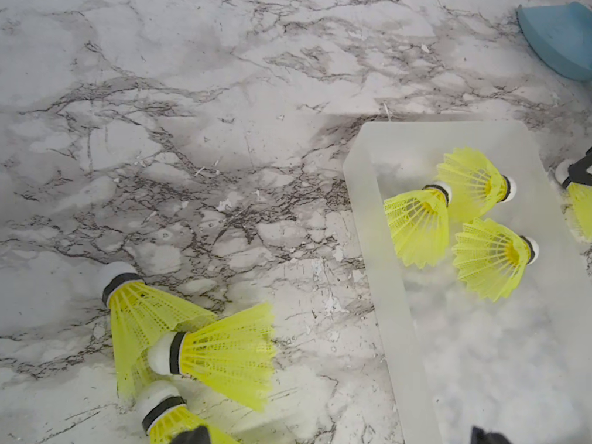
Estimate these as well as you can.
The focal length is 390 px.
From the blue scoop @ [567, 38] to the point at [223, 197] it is 50.2cm.
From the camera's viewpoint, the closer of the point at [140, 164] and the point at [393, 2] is the point at [140, 164].
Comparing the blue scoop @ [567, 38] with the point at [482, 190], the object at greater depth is the blue scoop @ [567, 38].
